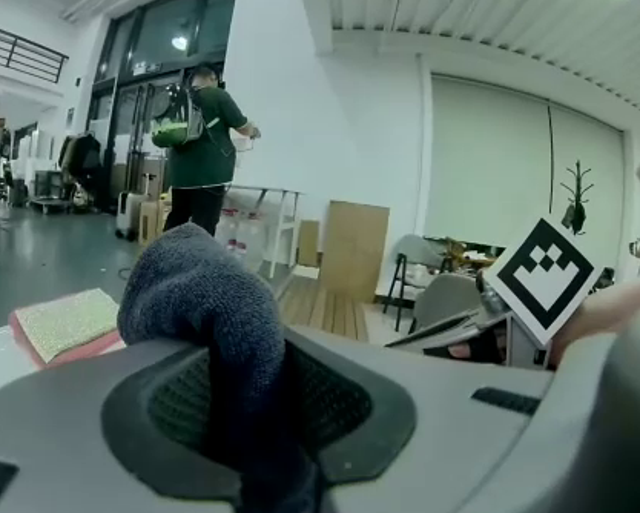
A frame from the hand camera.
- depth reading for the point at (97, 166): 8 feet
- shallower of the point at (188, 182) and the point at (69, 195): the point at (188, 182)
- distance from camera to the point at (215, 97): 4 feet
